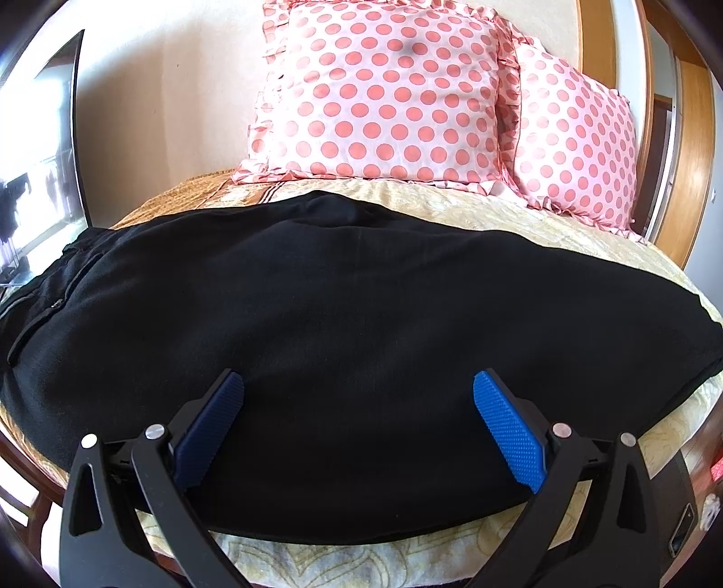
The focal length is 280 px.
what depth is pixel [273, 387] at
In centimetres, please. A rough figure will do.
11cm
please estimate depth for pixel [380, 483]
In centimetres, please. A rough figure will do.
9cm
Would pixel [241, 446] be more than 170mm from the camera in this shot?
nope
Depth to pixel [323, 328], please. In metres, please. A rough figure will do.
0.13m
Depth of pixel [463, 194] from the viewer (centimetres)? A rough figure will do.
40cm
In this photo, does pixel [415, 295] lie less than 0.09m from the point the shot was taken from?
nope
